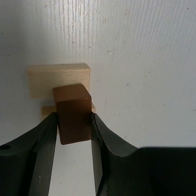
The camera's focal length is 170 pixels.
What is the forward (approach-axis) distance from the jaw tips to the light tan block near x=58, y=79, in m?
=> 0.030 m
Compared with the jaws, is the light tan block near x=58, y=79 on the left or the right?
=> left
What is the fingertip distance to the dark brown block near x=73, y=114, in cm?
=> 0.5 cm
